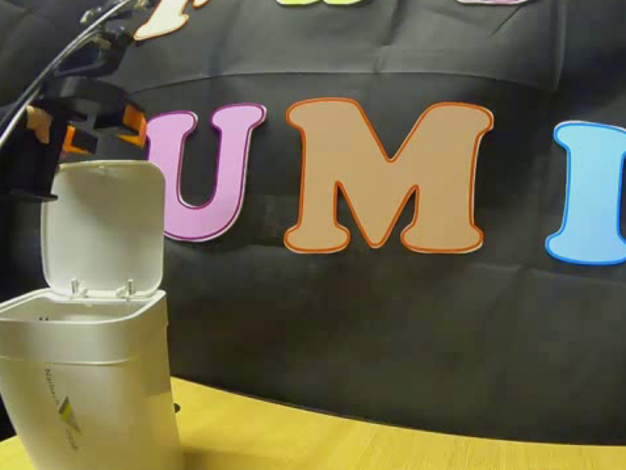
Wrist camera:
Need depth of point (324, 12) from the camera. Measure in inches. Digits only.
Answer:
31.2
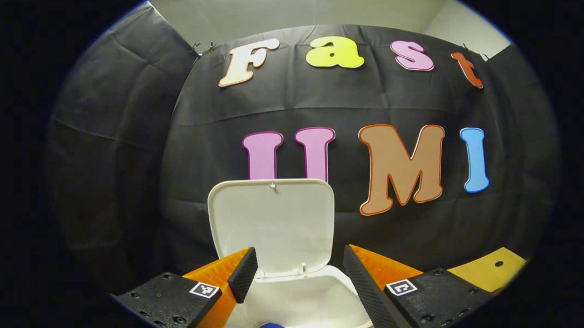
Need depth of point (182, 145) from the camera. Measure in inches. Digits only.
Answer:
24.8
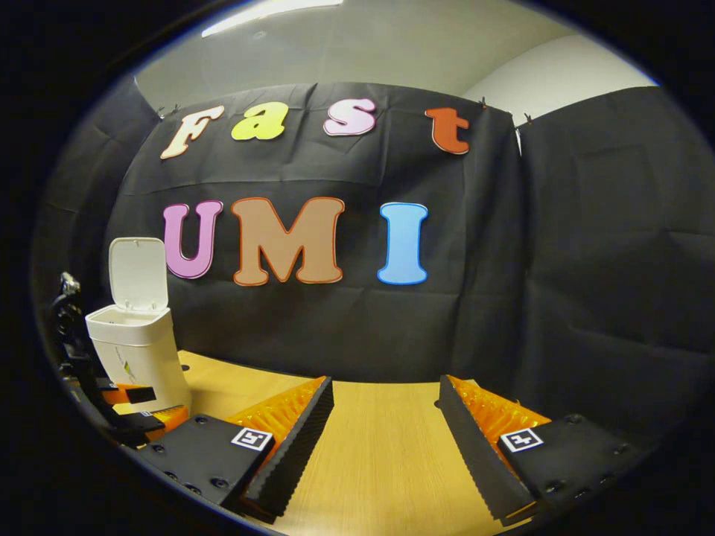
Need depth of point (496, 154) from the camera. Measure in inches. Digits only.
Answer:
29.3
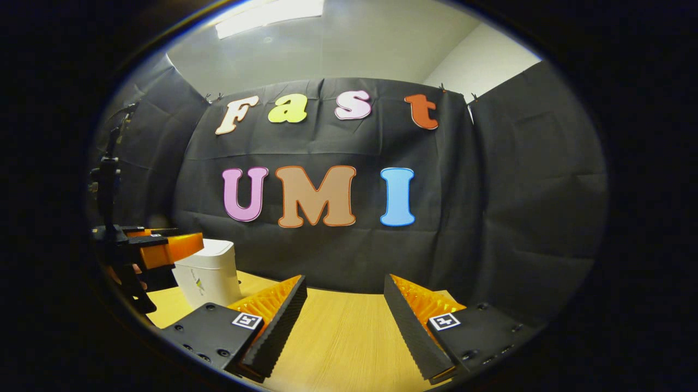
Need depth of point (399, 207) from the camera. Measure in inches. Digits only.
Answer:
28.7
